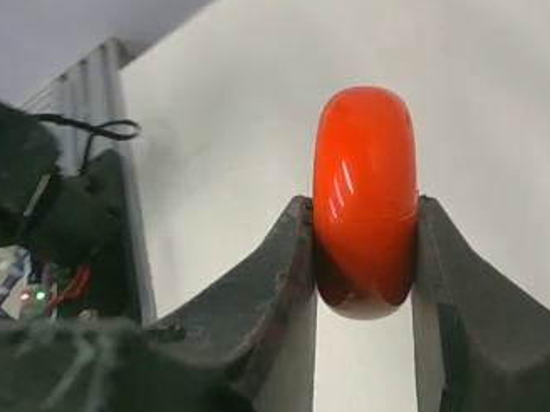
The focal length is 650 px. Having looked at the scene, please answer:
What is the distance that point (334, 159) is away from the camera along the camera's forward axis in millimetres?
125

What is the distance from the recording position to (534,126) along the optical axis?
371mm

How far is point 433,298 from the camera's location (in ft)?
0.32

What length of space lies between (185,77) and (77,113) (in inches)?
5.90

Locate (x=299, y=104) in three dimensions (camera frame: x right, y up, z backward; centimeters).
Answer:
(1.9, 8.0, -51.0)

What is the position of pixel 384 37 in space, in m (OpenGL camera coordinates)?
(0.085, 0.131, -0.495)

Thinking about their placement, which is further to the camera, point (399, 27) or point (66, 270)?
point (66, 270)

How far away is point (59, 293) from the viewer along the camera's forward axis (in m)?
0.54

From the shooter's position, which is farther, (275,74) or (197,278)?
(275,74)

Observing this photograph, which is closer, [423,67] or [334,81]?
[423,67]

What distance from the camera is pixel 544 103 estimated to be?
37.4cm

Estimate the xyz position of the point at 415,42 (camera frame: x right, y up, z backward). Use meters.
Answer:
(0.104, 0.122, -0.472)

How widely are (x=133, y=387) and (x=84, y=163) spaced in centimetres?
60.6

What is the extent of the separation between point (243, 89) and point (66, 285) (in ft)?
0.69

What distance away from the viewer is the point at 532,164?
358mm

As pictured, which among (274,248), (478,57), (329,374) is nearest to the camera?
(274,248)

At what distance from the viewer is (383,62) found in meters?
0.48

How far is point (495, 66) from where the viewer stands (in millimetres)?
413

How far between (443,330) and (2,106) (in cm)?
45.7

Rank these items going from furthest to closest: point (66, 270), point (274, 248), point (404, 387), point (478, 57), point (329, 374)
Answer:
point (66, 270)
point (478, 57)
point (329, 374)
point (404, 387)
point (274, 248)

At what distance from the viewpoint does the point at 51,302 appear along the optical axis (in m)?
0.54
